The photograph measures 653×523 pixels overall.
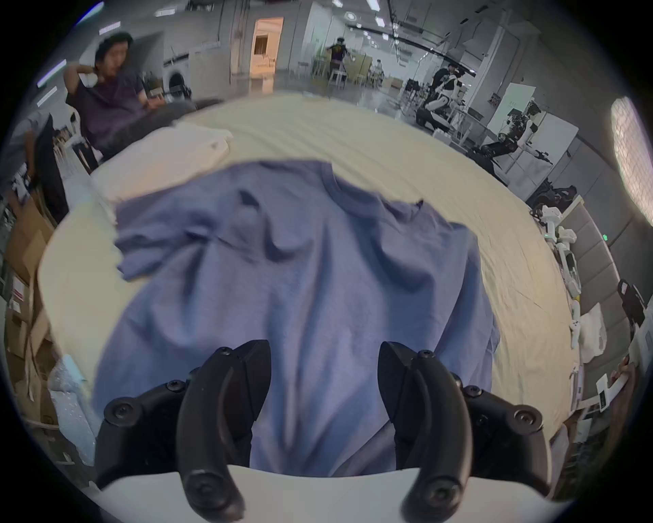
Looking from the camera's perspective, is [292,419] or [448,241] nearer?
[292,419]

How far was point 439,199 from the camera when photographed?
0.346 meters

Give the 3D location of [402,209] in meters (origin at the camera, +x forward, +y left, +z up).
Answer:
(0.264, -0.111, 0.078)

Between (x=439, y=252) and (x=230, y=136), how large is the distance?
0.450m

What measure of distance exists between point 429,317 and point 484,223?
365mm

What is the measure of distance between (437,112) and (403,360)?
432.8 centimetres

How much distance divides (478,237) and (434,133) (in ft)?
10.952

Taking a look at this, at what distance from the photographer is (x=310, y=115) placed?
1.560 ft

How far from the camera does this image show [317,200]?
257 mm

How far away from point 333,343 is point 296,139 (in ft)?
1.296

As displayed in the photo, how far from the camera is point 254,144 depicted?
321 mm

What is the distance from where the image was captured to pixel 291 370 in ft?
0.456

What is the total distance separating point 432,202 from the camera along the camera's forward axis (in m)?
0.330

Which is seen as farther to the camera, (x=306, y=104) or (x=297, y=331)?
(x=306, y=104)

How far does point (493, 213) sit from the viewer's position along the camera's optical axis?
41.7 cm

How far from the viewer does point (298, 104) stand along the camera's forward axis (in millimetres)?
543

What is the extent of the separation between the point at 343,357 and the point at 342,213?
17.6cm

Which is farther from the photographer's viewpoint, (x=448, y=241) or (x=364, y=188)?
(x=364, y=188)

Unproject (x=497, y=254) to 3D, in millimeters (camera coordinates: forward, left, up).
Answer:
(307, -365, 16)

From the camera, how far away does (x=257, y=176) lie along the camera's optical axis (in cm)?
25.1

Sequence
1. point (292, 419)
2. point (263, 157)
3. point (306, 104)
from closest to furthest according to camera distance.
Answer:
point (292, 419), point (263, 157), point (306, 104)

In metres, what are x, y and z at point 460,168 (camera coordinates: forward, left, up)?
(0.540, -0.487, 0.344)

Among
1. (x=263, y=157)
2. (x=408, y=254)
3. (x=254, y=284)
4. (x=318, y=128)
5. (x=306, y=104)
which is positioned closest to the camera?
(x=254, y=284)
